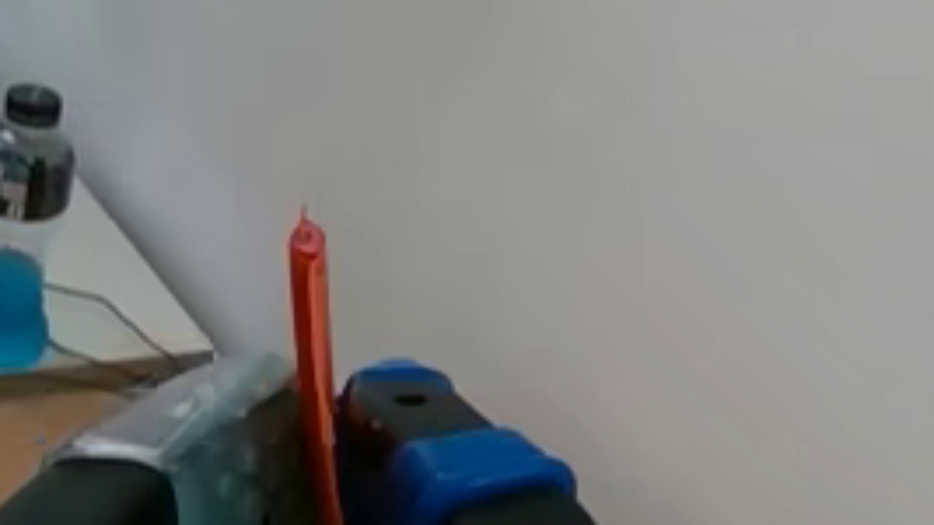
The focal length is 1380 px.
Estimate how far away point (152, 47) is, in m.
1.229
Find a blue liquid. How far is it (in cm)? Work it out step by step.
Position in the image: (5, 316)
Edge pixels: (3, 253), (3, 369)
Size in the image = 369 - 253 = 116 px
Real size ≈ 9.0 cm
Distance from the camera = focal length · real size / size in the image = 1380 · 9.0 / 116 = 107.1 cm
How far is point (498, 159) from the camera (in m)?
0.894
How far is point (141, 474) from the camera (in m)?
0.101
